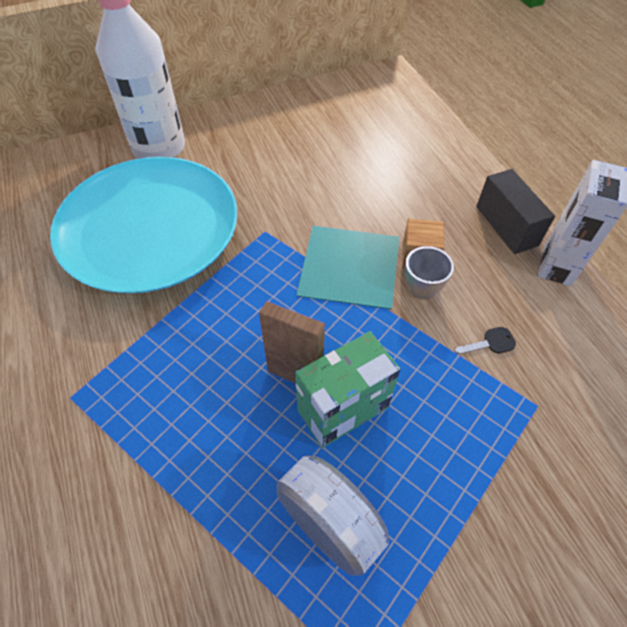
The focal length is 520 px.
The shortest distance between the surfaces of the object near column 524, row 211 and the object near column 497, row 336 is 9.9cm.
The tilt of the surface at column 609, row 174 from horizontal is 0 degrees.
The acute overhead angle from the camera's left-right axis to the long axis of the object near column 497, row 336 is 15 degrees.
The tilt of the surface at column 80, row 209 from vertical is 61 degrees.
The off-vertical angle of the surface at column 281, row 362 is 0 degrees.
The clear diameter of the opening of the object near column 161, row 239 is 19.3cm.
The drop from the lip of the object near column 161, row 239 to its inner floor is 1.8cm.
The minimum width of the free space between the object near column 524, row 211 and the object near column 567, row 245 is 0.5cm.
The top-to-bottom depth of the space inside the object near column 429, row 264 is 3.1cm.
